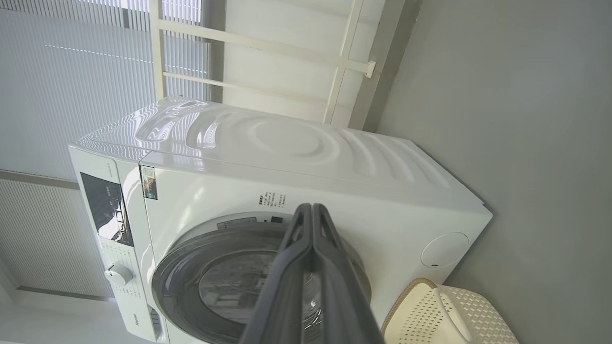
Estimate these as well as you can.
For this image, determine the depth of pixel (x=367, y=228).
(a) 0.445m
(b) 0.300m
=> (a) 0.445m
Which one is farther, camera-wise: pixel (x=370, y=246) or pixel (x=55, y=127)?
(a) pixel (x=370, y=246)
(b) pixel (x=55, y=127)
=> (b) pixel (x=55, y=127)
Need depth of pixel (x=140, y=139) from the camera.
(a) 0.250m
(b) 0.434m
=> (b) 0.434m
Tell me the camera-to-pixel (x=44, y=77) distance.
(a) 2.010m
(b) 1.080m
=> (b) 1.080m
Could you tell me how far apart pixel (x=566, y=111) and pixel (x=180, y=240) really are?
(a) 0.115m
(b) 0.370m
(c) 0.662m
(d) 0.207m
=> (c) 0.662m
